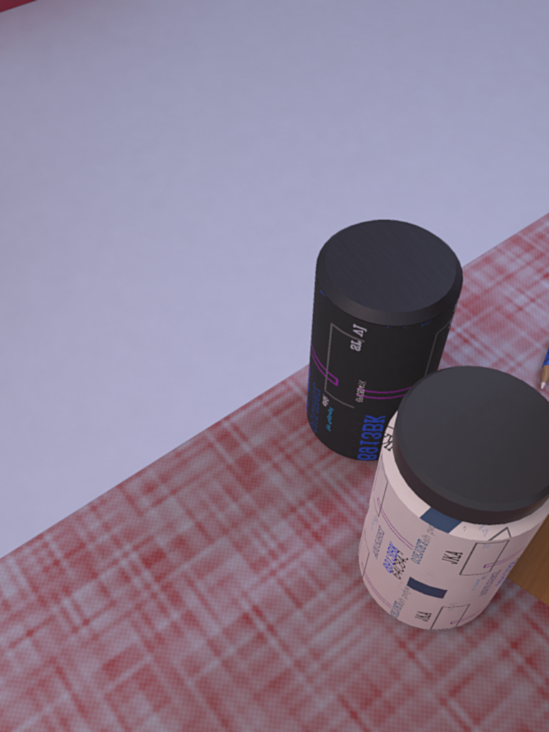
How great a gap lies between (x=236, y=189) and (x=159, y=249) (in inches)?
11.61

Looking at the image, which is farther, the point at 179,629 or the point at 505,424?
the point at 179,629

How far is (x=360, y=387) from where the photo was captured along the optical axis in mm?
352

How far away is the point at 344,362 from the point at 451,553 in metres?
0.102

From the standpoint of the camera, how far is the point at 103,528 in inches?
15.14

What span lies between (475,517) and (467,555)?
26mm

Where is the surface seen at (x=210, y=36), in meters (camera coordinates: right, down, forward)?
(-0.212, -1.091, 2.459)

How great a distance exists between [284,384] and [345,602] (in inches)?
5.27

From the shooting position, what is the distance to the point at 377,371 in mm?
340

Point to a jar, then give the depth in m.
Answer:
(455,495), 0.256 m

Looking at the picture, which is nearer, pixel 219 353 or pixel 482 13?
pixel 219 353

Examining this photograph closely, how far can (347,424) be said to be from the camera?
15.00 inches

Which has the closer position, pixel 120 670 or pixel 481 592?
pixel 481 592

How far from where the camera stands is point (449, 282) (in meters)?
0.324

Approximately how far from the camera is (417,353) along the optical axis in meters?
0.333

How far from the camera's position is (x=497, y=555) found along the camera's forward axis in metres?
0.281

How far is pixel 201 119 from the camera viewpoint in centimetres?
218.3

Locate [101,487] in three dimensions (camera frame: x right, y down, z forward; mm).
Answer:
(-338, 239, 1452)
